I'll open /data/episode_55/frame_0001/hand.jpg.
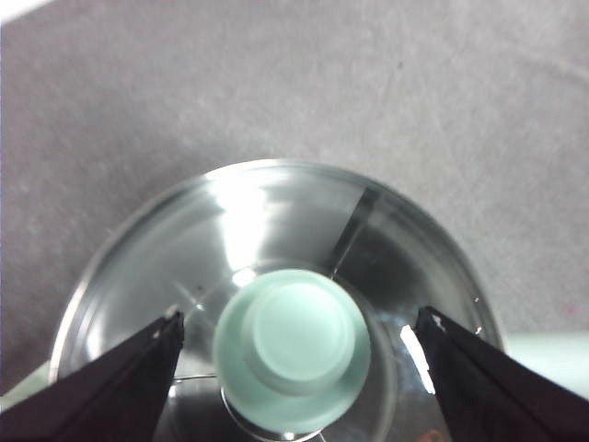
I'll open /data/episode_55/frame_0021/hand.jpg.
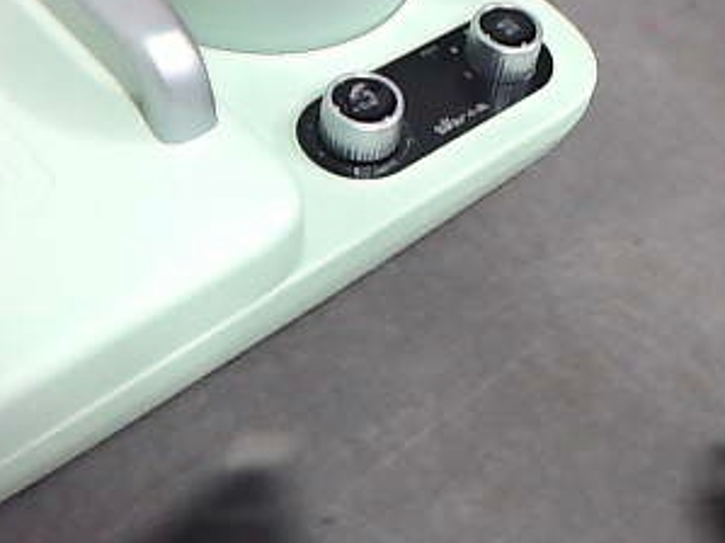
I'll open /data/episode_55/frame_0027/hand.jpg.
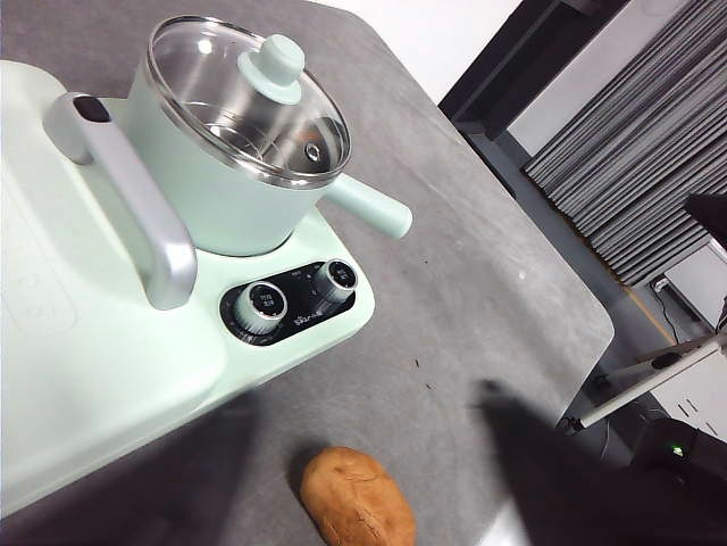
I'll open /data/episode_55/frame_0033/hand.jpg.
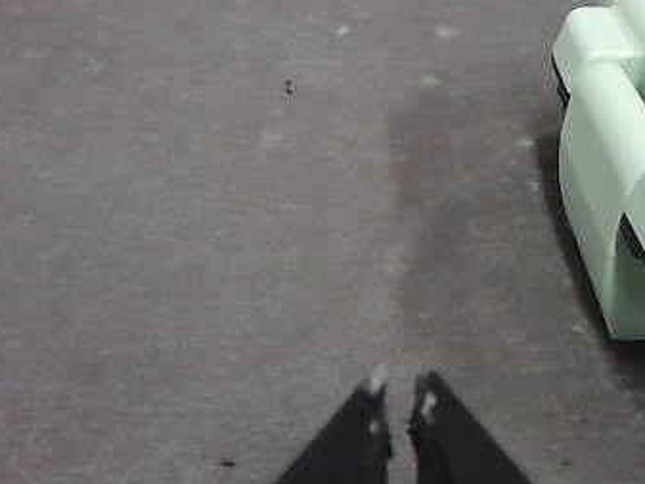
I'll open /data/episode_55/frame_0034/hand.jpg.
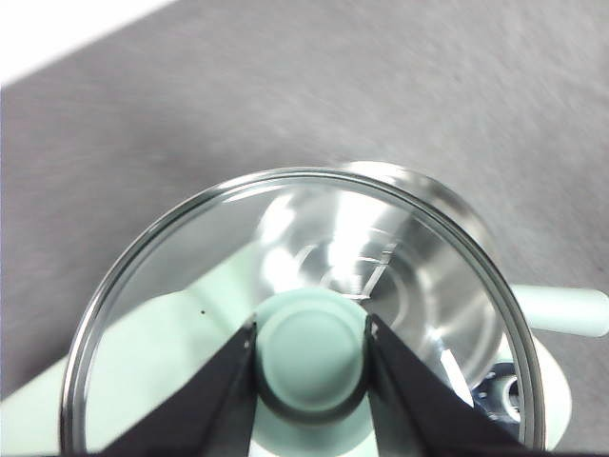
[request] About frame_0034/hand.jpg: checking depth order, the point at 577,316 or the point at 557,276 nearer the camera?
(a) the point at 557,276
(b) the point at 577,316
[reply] (b)
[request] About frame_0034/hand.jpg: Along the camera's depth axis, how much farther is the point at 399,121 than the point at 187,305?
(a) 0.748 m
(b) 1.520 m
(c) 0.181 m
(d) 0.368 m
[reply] (c)
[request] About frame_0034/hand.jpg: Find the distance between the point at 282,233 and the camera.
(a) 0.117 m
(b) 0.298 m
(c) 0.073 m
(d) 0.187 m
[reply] (d)
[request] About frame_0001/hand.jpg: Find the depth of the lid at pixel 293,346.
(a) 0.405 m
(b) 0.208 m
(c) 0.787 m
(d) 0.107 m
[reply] (d)
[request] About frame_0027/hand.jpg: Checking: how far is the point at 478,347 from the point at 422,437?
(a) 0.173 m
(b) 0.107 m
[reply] (a)
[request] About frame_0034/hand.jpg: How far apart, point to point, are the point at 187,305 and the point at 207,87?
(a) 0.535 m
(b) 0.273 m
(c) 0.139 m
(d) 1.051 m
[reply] (b)
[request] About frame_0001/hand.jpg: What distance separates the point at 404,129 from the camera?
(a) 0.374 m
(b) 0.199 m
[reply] (a)
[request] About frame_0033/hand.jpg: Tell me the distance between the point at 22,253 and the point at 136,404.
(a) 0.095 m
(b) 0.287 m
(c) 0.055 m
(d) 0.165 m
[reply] (a)
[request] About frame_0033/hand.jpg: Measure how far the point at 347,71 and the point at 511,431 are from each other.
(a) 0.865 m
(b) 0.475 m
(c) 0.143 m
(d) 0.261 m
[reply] (d)
